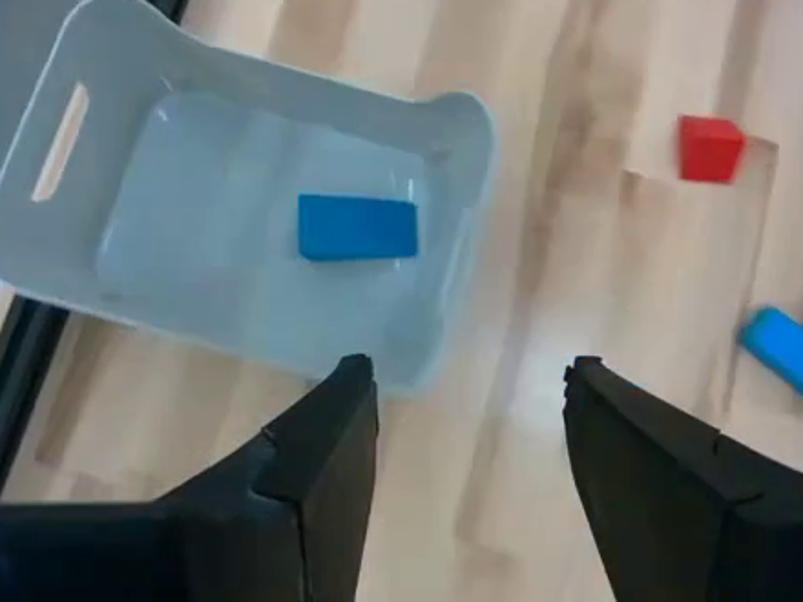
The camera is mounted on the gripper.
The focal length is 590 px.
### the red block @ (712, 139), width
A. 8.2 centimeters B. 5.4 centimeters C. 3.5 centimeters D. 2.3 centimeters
C

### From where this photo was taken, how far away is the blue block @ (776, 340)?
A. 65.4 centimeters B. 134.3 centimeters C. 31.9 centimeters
C

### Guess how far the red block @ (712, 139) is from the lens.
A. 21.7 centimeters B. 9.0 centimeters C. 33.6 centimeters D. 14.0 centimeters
C

